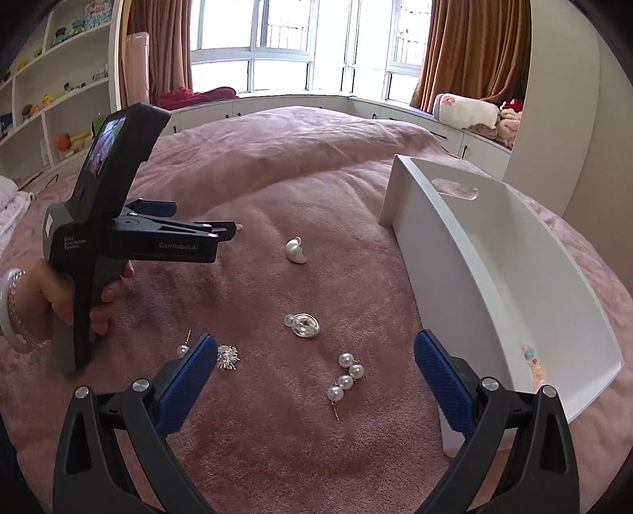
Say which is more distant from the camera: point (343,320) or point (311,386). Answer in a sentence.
Between point (343,320) and point (311,386), the greater distance from the camera belongs to point (343,320).
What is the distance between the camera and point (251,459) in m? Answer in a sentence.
Point (251,459) has a depth from the camera of 0.120 m.
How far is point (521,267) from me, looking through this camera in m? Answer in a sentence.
Judging by eye, point (521,267) is 0.223 m from the camera.
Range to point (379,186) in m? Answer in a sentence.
Point (379,186) sits 0.359 m from the camera.
